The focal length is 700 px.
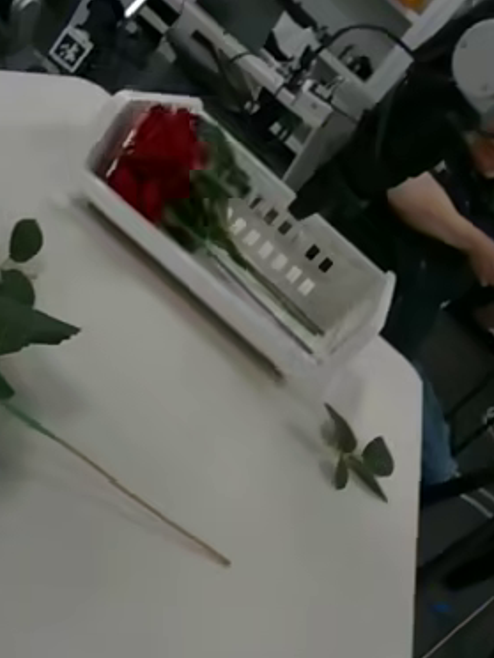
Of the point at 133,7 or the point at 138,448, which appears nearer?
the point at 138,448

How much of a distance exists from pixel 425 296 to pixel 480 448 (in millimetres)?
2532

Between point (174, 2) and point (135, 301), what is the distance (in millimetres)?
2485

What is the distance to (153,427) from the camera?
0.54 m

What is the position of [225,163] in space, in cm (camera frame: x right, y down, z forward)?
(-2.7, -20.8, 89.0)

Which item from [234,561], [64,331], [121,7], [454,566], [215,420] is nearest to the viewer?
[64,331]

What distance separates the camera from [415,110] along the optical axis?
67.7 centimetres

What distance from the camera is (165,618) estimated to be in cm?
40.4

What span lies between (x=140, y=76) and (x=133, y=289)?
4.36m

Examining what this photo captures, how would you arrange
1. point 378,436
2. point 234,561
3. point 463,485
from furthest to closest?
point 463,485, point 378,436, point 234,561

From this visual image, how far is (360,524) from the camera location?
2.107 feet

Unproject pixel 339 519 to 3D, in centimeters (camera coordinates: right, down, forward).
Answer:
(8.4, 17.4, 62.6)

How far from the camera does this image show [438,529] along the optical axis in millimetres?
2659

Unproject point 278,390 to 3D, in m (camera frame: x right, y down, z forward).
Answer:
(0.034, 0.066, 0.741)

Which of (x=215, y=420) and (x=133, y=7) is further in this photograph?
(x=133, y=7)

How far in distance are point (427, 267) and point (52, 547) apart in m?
1.19

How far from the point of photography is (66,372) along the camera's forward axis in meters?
0.52

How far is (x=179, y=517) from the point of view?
0.48 metres

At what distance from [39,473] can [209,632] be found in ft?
0.47

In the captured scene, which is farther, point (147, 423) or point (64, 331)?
point (147, 423)

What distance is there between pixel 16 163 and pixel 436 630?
1913 mm

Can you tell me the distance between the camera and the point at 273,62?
10.597 feet

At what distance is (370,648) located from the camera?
51.4 cm
